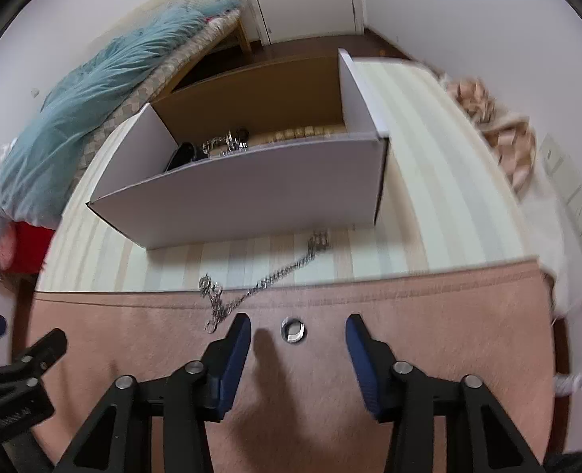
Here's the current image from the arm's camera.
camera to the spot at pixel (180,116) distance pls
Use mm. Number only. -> 199
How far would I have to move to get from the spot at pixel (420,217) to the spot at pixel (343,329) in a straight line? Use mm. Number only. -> 89
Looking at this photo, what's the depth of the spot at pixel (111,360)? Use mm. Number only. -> 138
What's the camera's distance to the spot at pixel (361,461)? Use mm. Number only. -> 84
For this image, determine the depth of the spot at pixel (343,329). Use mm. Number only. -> 124
